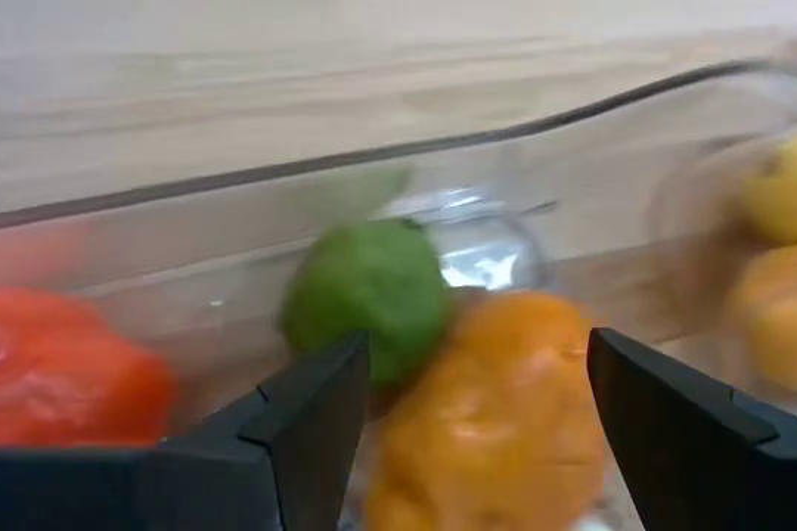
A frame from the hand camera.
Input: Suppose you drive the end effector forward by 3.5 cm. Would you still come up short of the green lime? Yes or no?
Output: no
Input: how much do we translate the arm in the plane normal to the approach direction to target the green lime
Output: left by 2.9 cm and up by 0.7 cm
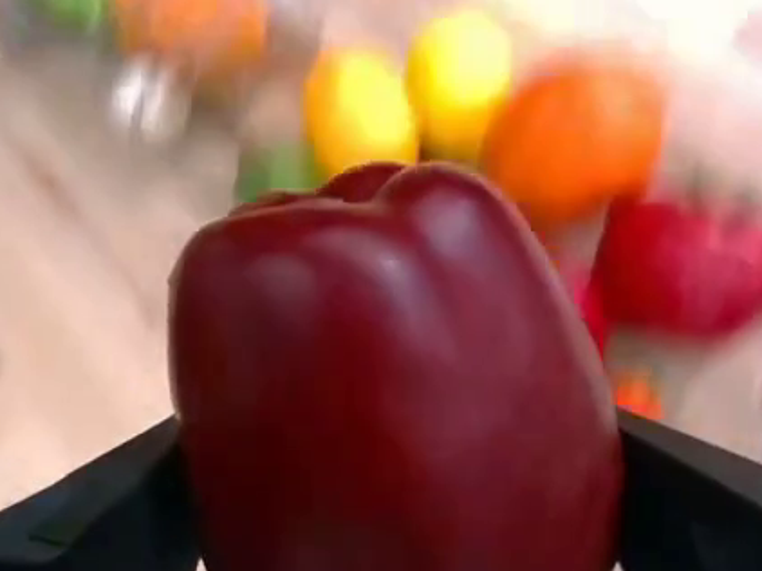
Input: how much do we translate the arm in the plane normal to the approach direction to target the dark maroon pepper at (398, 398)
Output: left by 0.6 cm and up by 2.7 cm
